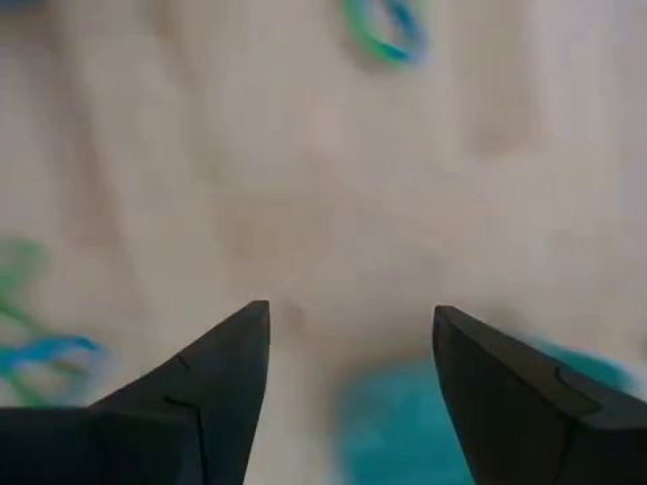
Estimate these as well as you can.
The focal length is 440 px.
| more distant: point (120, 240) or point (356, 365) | point (356, 365) |
